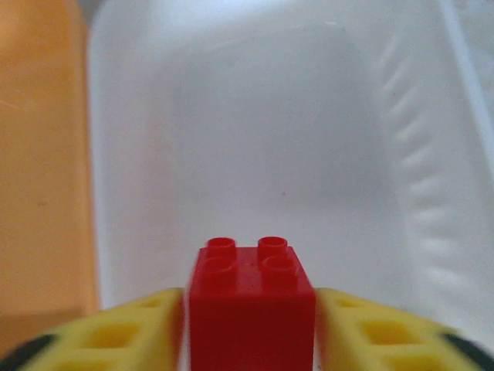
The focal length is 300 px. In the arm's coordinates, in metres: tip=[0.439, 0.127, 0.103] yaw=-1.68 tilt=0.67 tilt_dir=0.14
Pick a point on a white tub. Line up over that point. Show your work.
White tub: pixel (309, 132)
Going straight down, the gripper lands at: (249, 303)
Gap right in the picture ~ 0.023 m
Gap up in the picture ~ 0.087 m
Picture right, in the arm's axes = (cos(yaw), sin(yaw)) = (cos(-1.68), sin(-1.68)) = (-0.109, -0.994)
Picture up, in the arm's axes = (-sin(yaw), cos(yaw)) = (0.994, -0.109)
Move = gap right * picture right + gap up * picture up = 0.023 * (-0.109, -0.994) + 0.087 * (0.994, -0.109) = (0.084, -0.032) m
New position = tip + move = (0.439, 0.127) + (0.084, -0.032) = (0.523, 0.095) m
Distance to move = sqrt(0.084**2 + (-0.032)**2) = 0.090 m
Already lined up (within 0.02 m)? 0.090 >= 0.02, so no
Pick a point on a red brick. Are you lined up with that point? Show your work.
Red brick: pixel (252, 297)
Going straight down, the gripper lands at: (249, 303)
Gap right in the picture ~ 0.004 m
Gap up in the picture ~ 0.004 m
Picture right, in the arm's axes = (cos(yaw), sin(yaw)) = (cos(-1.68), sin(-1.68)) = (-0.109, -0.994)
Picture up, in the arm's axes = (-sin(yaw), cos(yaw)) = (0.994, -0.109)
Move = gap right * picture right + gap up * picture up = 0.004 * (-0.109, -0.994) + 0.004 * (0.994, -0.109) = (0.004, -0.004) m
New position = tip + move = (0.439, 0.127) + (0.004, -0.004) = (0.443, 0.123) m
Distance to move = sqrt(0.004**2 + (-0.004)**2) = 0.006 m
Lined up (within 0.02 m)? 0.006 < 0.02, so yes
